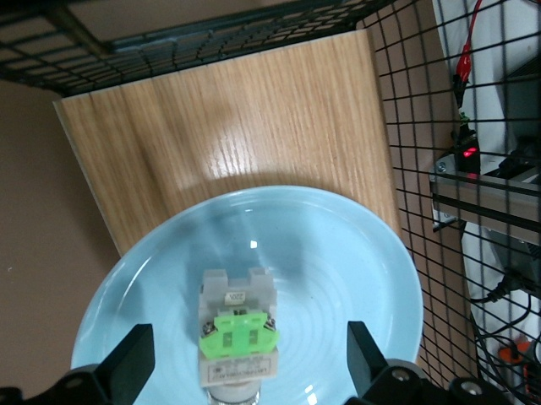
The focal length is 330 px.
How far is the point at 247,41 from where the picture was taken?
15.1 cm

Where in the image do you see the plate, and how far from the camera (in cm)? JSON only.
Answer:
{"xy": [339, 261], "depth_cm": 18.8}

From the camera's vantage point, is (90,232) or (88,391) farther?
(90,232)

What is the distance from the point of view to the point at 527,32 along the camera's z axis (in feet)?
1.250

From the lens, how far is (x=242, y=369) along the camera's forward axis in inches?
6.30

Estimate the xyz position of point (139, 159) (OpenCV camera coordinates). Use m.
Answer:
(-0.061, -0.021, 0.150)

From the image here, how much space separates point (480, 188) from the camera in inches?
12.75

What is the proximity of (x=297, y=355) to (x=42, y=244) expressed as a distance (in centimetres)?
24.8

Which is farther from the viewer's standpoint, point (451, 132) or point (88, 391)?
point (451, 132)

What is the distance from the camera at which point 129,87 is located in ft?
0.466

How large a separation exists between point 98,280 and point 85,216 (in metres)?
0.065

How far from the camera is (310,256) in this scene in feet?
0.601

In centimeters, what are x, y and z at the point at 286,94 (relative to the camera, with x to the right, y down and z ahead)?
(0.7, -5.5, 16.2)

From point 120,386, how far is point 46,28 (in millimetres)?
115

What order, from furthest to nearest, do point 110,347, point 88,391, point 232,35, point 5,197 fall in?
point 5,197 > point 110,347 > point 232,35 > point 88,391

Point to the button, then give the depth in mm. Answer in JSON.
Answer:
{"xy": [239, 333], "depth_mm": 156}

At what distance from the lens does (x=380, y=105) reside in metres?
0.177

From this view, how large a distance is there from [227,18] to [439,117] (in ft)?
1.077

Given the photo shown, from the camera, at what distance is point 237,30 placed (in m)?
0.124
